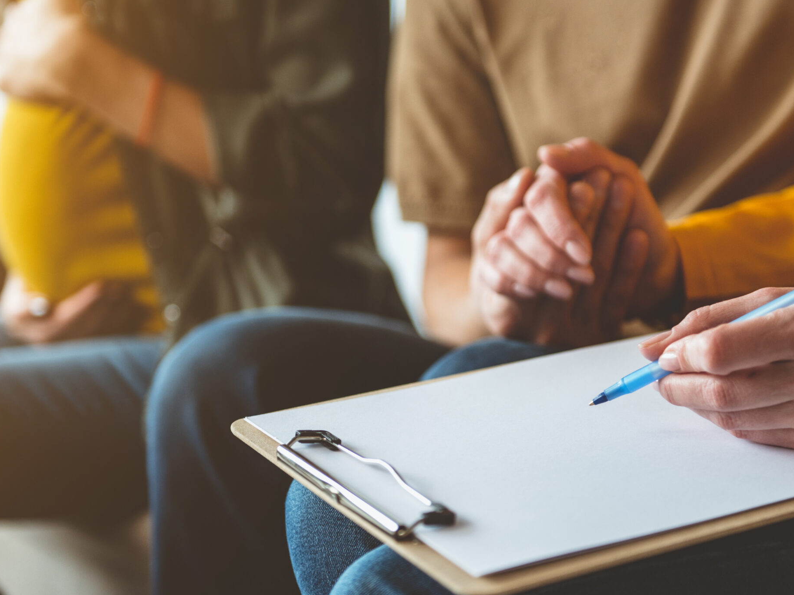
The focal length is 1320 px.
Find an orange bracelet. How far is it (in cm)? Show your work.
Position in the image: (150, 111)
Edges: (142, 147), (159, 71)
Apparent size = sqrt((159 - 142)**2 + (147 - 71)**2) = 78 px
True size ~ 5.2 cm
Depth = focal length * true size / apparent size = 1320 * 5.2 / 78 = 88.0 cm
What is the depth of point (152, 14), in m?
0.904
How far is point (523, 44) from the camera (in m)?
0.686
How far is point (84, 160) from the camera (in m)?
0.946
